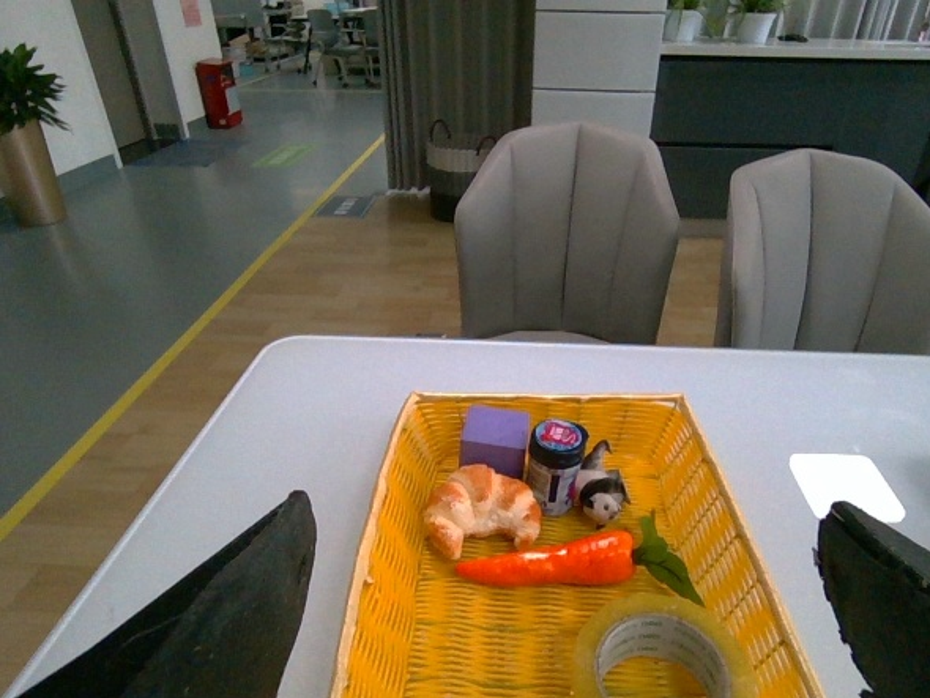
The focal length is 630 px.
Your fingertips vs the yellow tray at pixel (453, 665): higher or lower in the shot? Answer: Higher.
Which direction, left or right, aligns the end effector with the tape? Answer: Right.
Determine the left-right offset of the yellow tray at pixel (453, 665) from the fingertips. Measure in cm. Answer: Left 4.3 centimeters.
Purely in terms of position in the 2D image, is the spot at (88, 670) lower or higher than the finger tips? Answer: Lower.
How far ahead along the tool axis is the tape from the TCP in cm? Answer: About 20.2 centimeters.
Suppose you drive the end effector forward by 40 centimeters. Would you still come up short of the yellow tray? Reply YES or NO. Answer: NO.
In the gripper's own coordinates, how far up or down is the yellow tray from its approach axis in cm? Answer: Down 31.3 centimeters.
